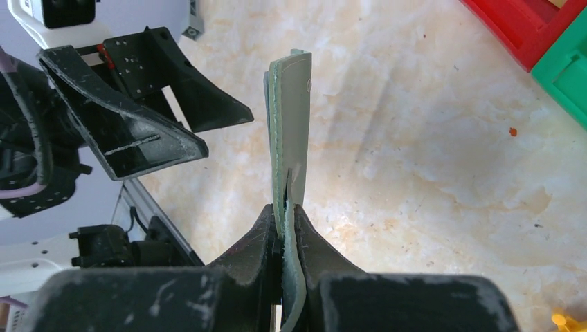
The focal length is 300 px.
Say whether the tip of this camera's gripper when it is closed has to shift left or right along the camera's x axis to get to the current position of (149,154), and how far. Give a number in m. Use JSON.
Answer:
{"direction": "left", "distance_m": 0.106}

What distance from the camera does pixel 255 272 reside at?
67mm

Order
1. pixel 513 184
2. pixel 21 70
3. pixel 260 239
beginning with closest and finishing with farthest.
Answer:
pixel 260 239
pixel 513 184
pixel 21 70

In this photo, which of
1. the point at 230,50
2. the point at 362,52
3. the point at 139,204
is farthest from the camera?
the point at 139,204

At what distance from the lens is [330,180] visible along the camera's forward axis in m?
0.337

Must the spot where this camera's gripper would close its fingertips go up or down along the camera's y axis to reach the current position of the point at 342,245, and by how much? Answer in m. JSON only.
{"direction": "down", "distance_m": 0.061}

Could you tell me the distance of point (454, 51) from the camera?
265 millimetres

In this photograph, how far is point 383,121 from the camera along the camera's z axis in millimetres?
302

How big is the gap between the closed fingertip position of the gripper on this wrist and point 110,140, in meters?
0.162

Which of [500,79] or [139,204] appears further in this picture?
[139,204]

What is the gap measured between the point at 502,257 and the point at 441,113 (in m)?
0.127

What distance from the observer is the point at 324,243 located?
0.093m

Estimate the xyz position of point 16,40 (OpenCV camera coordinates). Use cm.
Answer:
(-48.5, -22.3, 51.8)

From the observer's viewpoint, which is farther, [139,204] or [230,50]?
[139,204]

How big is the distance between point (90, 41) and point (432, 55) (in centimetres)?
29.0

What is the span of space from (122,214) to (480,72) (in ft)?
2.504

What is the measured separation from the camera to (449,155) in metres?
0.257

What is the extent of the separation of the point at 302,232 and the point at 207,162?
0.436m

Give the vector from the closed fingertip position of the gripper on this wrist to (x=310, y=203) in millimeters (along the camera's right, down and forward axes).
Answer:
(24, 20, 202)

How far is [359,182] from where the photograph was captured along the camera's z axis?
0.312m

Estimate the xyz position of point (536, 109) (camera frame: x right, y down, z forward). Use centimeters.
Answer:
(18.1, -4.4, 22.1)

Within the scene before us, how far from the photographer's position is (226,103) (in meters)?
0.249

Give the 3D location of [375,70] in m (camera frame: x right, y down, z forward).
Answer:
(0.087, -0.104, 0.316)

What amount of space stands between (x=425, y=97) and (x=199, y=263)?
407 millimetres

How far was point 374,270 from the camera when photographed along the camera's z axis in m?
0.289

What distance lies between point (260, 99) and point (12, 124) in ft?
0.899
